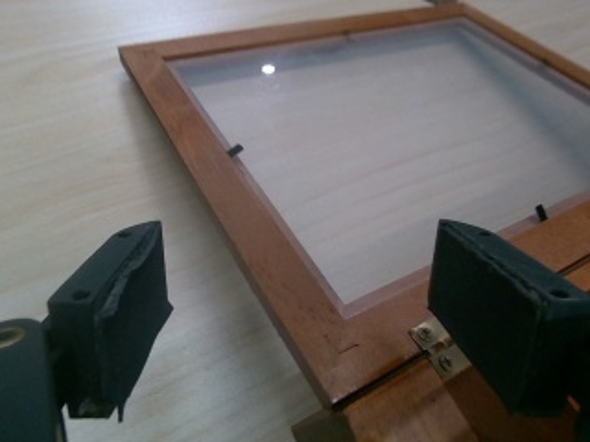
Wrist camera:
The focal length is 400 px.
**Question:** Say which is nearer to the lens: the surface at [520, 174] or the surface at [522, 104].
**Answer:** surface at [520, 174]

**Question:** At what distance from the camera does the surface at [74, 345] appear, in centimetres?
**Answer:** 6.1

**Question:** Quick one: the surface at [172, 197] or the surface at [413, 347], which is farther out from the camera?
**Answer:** surface at [172, 197]

